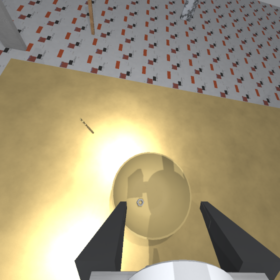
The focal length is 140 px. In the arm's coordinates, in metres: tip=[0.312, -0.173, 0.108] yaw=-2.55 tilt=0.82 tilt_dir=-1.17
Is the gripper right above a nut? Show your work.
Nut: pixel (142, 203)
Spot straight below the gripper: (135, 203)
Offset right in the image ≈ 0.014 m
Offset up in the image ≈ 0.001 m
Image right, in the arm's axes = (cos(yaw), sin(yaw)) = (cos(-2.55), sin(-2.55)) = (-0.830, -0.558)
Image up, in the arm's axes = (-sin(yaw), cos(yaw)) = (0.558, -0.830)
Move = offset right × image right + offset up × image up = 0.014 × (-0.830, -0.558) + 0.001 × (0.558, -0.830) = (-0.011, -0.009) m
New position = tip + move = (0.312, -0.173) + (-0.011, -0.009) = (0.301, -0.182) m
Distance to move = √((-0.011)² + (-0.009)²) = 0.014 m
Lined up (within 0.02 m)? 0.014 < 0.02, so yes
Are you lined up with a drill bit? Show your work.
Drill bit: pixel (87, 126)
Spot straight below the gripper: (135, 203)
Offset right in the image ≈ -0.119 m
Offset up in the image ≈ 0.173 m
Image right, in the arm's axes = (cos(yaw), sin(yaw)) = (cos(-2.55), sin(-2.55)) = (-0.830, -0.558)
Image up, in the arm's axes = (-sin(yaw), cos(yaw)) = (0.558, -0.830)
Move = offset right × image right + offset up × image up = -0.119 × (-0.830, -0.558) + 0.173 × (0.558, -0.830) = (0.195, -0.077) m
New position = tip + move = (0.312, -0.173) + (0.195, -0.077) = (0.507, -0.250) m
Distance to move = √(0.195² + (-0.077)²) = 0.210 m
Lined up (within 0.02 m)? 0.210 ≥ 0.02, so no
